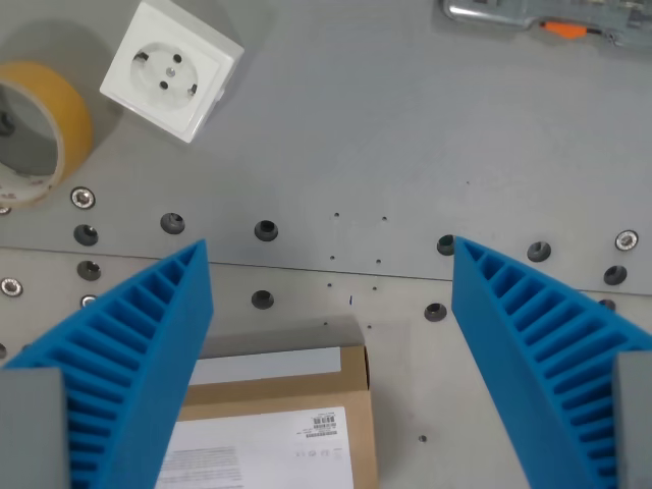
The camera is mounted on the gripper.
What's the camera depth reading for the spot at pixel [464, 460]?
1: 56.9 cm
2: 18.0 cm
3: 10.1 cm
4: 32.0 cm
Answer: 1
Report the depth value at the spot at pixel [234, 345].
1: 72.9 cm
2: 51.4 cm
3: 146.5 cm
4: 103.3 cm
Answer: 2
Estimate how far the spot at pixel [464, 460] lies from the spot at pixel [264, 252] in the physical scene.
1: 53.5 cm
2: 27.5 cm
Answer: 2
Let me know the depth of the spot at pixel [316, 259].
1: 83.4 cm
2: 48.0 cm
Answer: 2
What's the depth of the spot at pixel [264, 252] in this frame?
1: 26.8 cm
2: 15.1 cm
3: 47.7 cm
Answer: 3
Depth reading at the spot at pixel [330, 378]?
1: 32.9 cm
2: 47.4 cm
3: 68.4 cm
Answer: 2
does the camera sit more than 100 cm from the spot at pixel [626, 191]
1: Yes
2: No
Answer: 2
